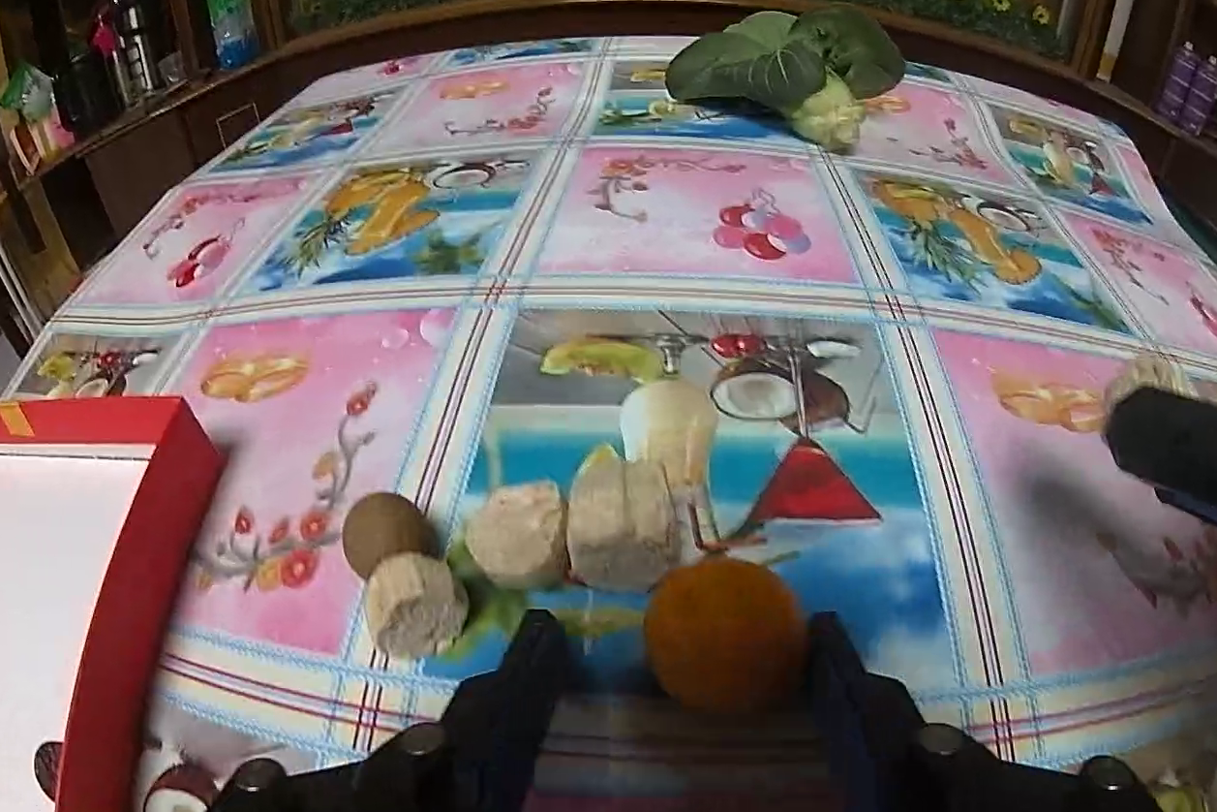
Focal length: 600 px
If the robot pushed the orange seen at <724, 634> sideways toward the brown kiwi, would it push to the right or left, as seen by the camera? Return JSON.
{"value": "left"}
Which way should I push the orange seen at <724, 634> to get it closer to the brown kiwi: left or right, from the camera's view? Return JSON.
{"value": "left"}
